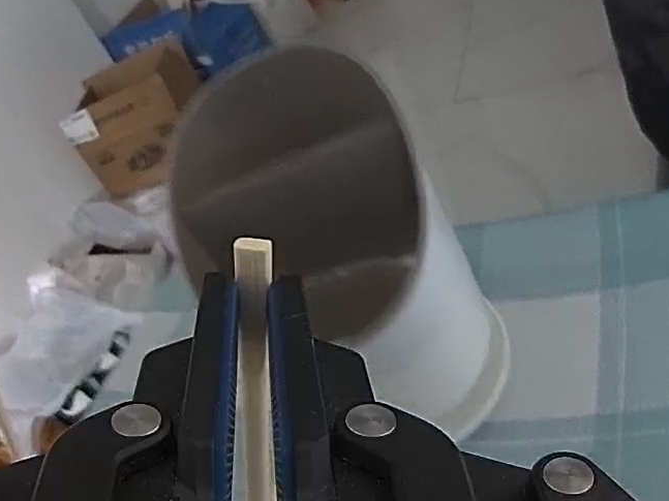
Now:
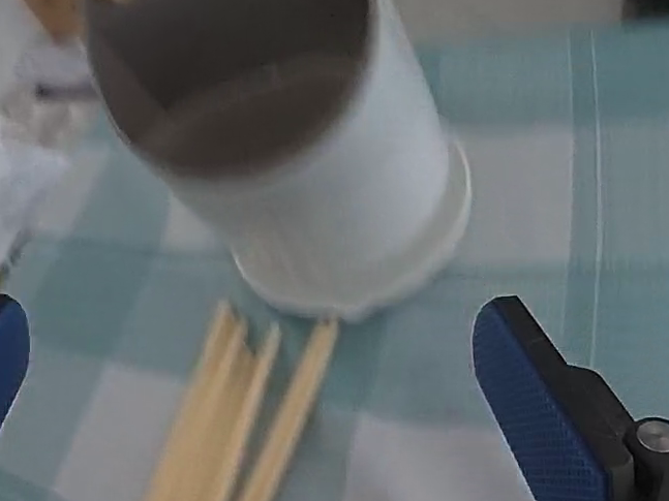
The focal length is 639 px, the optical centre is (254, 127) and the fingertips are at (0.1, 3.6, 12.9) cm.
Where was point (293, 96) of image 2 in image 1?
[354, 284]
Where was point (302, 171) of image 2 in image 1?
[362, 353]
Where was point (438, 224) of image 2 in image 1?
[480, 389]
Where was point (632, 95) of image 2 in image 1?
[653, 259]
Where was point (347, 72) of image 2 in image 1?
[403, 269]
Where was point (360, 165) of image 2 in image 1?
[412, 346]
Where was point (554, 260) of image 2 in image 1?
[582, 411]
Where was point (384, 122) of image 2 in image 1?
[433, 307]
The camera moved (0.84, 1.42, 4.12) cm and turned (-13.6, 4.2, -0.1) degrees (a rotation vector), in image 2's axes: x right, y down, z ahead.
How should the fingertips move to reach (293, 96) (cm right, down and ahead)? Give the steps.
Match in image 1: (354, 284)
Lens distortion: too large to triangulate
Depth by eye ~ 21.3 cm
Right of the camera = (x - centre x) * depth / focal length = (293 - 254) * 21.3 / 639 = 1.3 cm
Down from the camera = (y - centre y) * depth / focal length = (96 - 127) * 21.3 / 639 = -1.0 cm
Offset = (right, down, depth) - fingertips = (1.3, -1.0, 21.3) - (0.1, 3.6, 12.9) = (1.2, -4.6, 8.4) cm
If I closed now, would that point be between the fingertips? no
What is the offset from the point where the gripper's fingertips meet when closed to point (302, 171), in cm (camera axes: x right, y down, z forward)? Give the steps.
Match in image 1: (362, 353)
Lens distortion: too large to triangulate
Depth by eye ~ 20.2 cm
Right of the camera = (x - centre x) * depth / focal length = (302 - 254) * 20.2 / 639 = 1.5 cm
Down from the camera = (y - centre y) * depth / focal length = (171 - 127) * 20.2 / 639 = 1.4 cm
Offset = (right, down, depth) - fingertips = (1.5, 1.4, 20.2) - (0.1, 3.6, 12.9) = (1.4, -2.2, 7.3) cm
If I closed now, would that point be between the fingertips? no
